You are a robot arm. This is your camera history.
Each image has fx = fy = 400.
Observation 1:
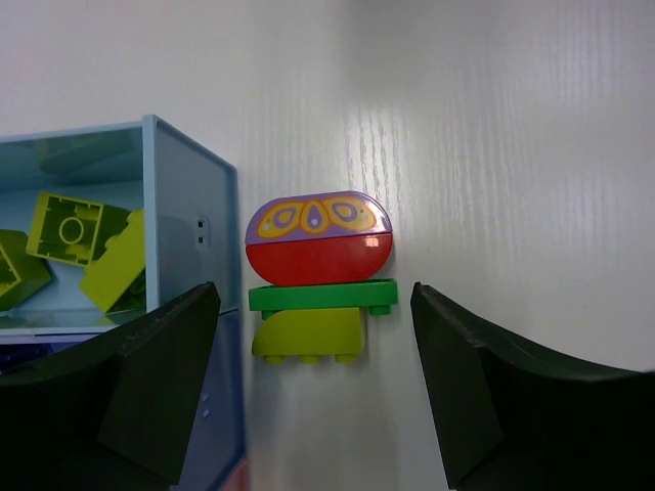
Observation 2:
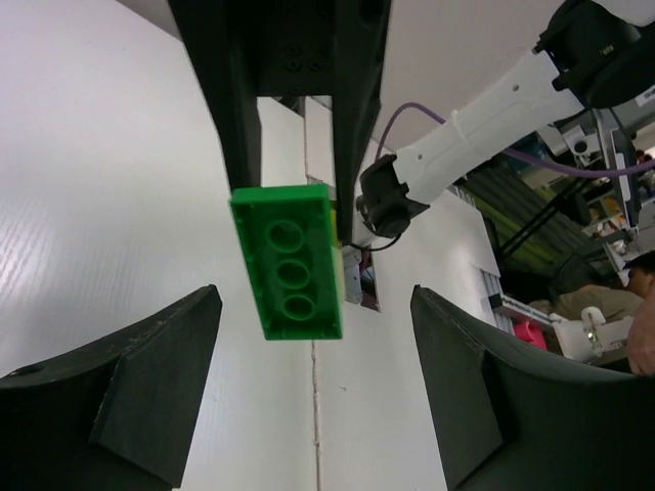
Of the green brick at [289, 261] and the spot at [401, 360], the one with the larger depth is the spot at [401, 360].
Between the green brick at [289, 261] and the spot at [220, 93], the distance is 0.063 m.
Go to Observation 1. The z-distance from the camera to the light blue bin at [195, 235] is 0.161 m.
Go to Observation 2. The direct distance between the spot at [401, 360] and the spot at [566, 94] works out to 0.397 m.
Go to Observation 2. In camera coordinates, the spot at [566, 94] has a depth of 0.362 m.
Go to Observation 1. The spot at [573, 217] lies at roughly 0.181 m from the camera.
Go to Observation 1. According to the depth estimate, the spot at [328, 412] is 0.193 m from the camera.
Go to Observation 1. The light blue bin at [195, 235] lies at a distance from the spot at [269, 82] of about 0.096 m.
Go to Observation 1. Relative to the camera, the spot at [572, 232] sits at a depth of 0.180 m.
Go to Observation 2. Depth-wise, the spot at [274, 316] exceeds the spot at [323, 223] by 0.027 m.
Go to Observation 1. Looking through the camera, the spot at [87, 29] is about 0.226 m away.
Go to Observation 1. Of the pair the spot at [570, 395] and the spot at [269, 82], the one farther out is the spot at [269, 82].
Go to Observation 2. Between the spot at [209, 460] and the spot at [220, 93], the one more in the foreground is the spot at [220, 93].
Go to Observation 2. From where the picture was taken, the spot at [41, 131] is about 0.384 m away.
